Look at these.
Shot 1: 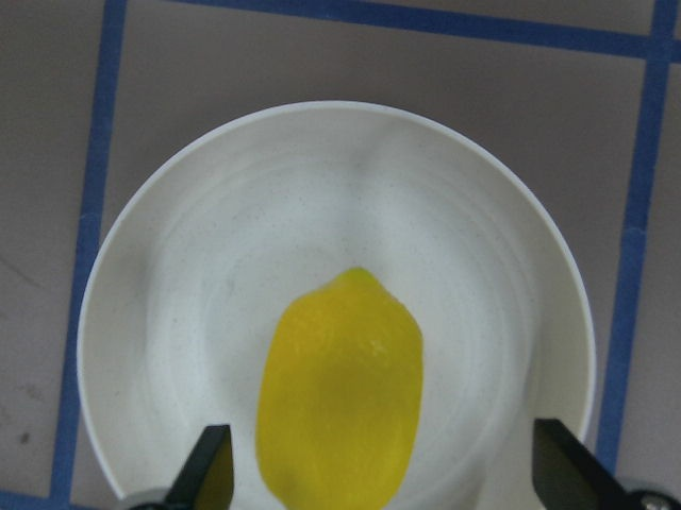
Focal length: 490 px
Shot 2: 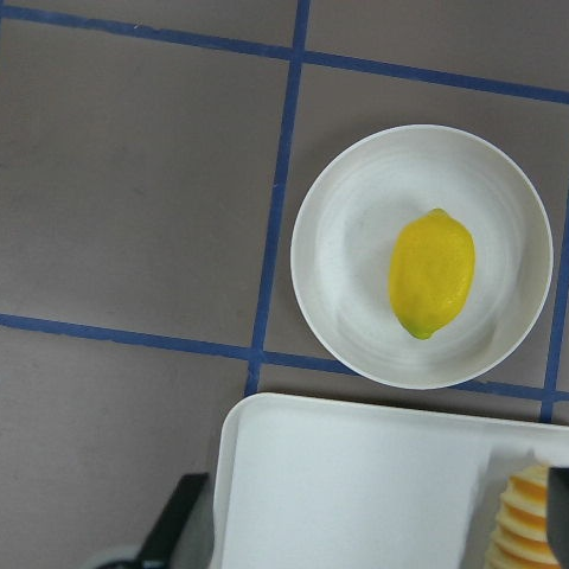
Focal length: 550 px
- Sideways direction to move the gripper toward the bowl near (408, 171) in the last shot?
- right
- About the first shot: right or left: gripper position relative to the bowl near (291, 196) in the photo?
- right
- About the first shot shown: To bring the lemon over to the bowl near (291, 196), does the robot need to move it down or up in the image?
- up
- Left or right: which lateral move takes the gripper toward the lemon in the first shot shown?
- left
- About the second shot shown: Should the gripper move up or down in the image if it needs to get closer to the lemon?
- up
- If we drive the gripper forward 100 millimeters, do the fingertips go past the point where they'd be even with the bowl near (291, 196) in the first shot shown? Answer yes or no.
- yes
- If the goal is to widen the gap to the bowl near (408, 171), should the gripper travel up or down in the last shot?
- down
